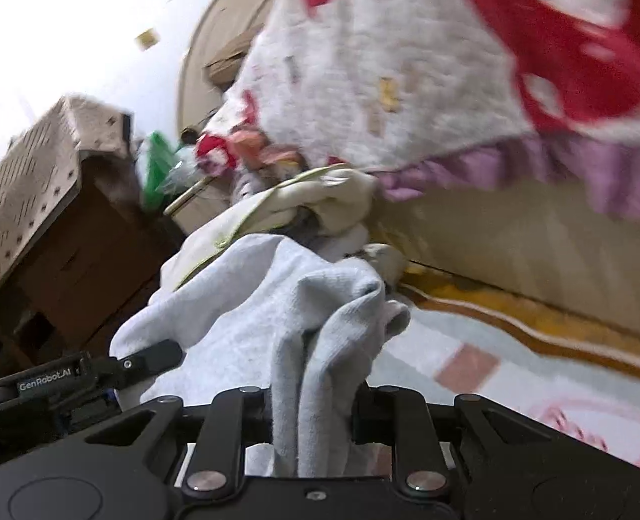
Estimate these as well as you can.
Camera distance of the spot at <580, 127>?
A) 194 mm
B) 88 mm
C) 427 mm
A)
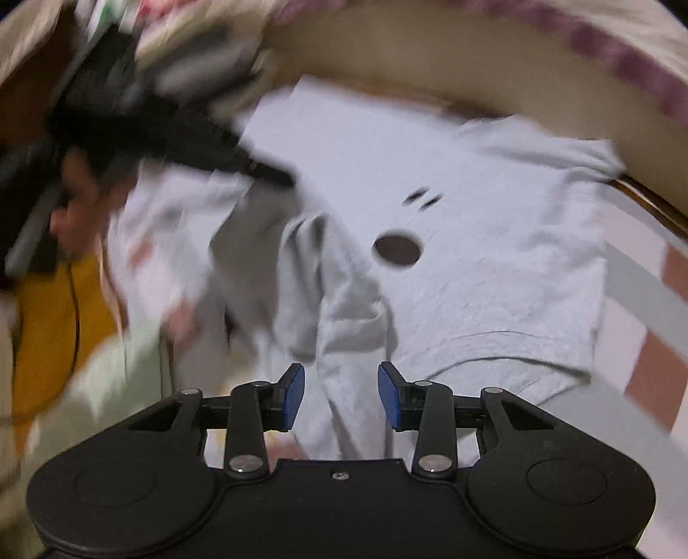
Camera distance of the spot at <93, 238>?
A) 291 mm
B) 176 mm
B)
